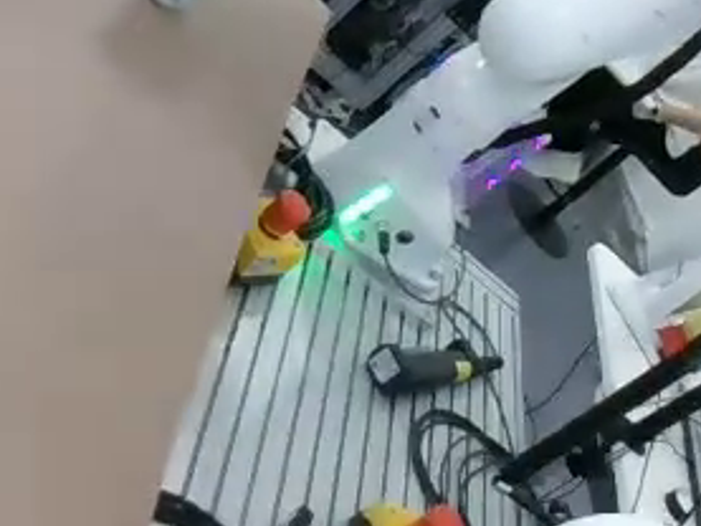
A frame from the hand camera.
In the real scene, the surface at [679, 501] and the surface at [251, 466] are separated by 22.2 inches, point to point.
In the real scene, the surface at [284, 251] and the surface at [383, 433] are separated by 7.9 inches, point to point.
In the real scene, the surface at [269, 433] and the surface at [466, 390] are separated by 12.0 inches, point to point.
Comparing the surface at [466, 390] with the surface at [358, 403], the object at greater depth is the surface at [466, 390].
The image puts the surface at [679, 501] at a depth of 40.3 inches.
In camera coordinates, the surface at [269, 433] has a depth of 30.5 inches.
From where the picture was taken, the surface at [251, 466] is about 29.1 inches away.
